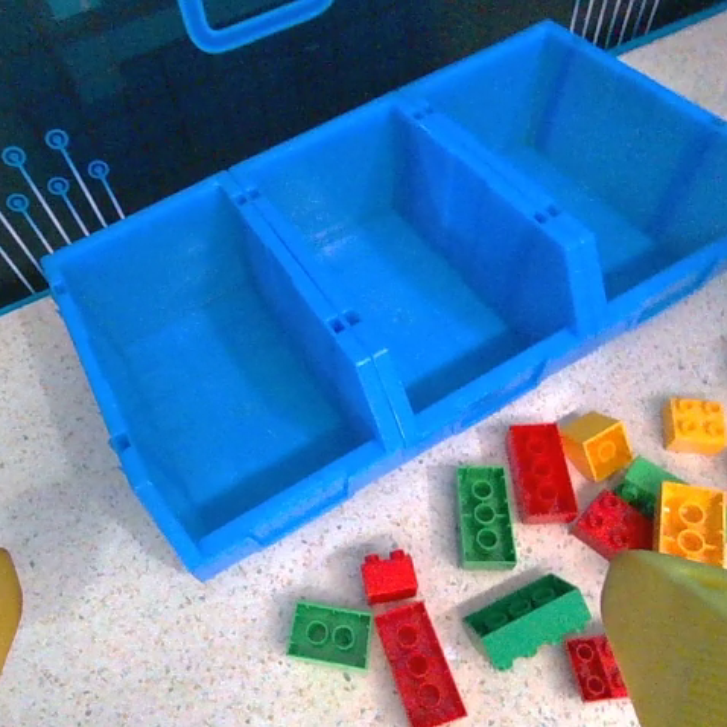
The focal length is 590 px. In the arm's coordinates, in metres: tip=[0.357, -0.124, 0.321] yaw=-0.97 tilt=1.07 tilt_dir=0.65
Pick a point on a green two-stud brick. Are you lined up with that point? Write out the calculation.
Green two-stud brick: at (329, 634)
Going straight down, the gripper lands at: (361, 714)
Gap right in the image ≈ -0.016 m
Gap up in the image ≈ 0.040 m
Image right, in the arm's axes = (cos(yaw), sin(yaw)) = (cos(-0.97), sin(-0.97)) = (0.565, -0.825)
Image up, in the arm's axes = (-sin(yaw), cos(yaw)) = (0.825, 0.565)
Move = gap right * image right + gap up * image up = -0.016 * (0.565, -0.825) + 0.040 * (0.825, 0.565) = (0.024, 0.036) m
Target = tip + move = (0.357, -0.124) + (0.024, 0.036) = (0.381, -0.088) m
Length of the move = sqrt(0.024^2 + 0.036^2) = 0.043 m
Lined up (within 0.02 m)? 0.043 >= 0.02, so no
